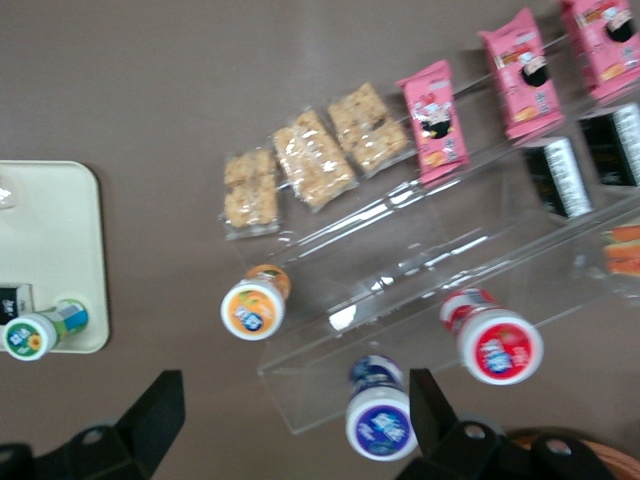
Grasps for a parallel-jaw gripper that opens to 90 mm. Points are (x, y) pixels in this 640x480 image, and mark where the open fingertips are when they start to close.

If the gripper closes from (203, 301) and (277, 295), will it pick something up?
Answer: No

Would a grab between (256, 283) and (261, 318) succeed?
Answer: No

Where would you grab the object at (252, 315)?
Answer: [[226, 279], [291, 322]]

